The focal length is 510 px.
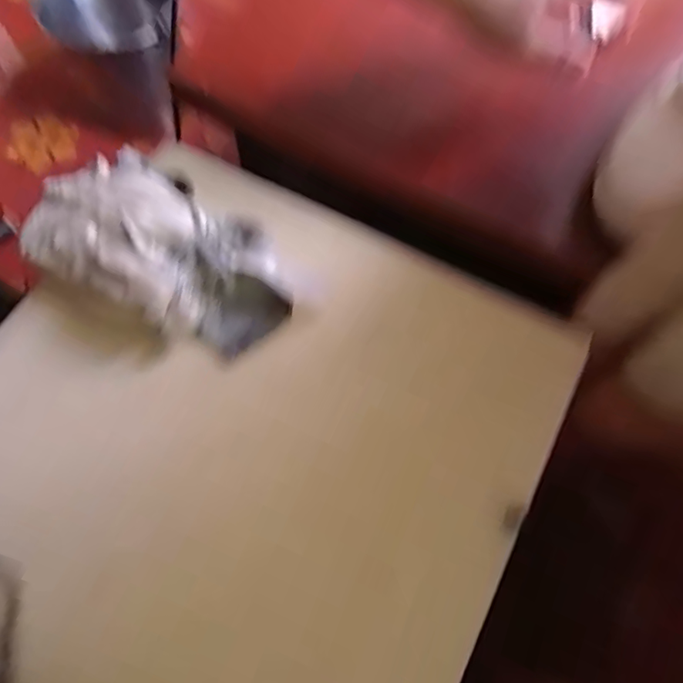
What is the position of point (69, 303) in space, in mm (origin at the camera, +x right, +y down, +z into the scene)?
(-193, -27, 354)

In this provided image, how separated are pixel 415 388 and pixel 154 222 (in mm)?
236

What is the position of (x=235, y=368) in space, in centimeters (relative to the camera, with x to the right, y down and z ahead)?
(-8.0, 2.0, 37.7)

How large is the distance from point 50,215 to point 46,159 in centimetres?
111.8

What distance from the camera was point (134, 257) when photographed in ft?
1.106

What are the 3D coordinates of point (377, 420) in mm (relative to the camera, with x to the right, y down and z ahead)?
(30, 68, 431)

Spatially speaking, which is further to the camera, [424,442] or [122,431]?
[424,442]

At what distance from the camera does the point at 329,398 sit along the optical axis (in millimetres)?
432

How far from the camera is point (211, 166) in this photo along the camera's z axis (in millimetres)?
426

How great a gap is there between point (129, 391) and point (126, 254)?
0.096m

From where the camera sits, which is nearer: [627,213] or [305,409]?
[627,213]

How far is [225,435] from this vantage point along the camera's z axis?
40.6 cm

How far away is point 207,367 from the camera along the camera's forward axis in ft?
1.202

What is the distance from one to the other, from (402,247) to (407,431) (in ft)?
0.496

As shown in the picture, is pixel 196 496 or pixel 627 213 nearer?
pixel 627 213

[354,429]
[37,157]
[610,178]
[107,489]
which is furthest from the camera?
[37,157]

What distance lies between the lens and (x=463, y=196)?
526 millimetres

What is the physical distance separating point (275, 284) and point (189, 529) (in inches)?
8.36

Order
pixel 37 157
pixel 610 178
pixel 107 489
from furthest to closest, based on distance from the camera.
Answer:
pixel 37 157 → pixel 610 178 → pixel 107 489

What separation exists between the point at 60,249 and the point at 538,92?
1.176 feet

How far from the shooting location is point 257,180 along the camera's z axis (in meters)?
0.422

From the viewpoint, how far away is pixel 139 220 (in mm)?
347

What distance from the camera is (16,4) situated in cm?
167.6
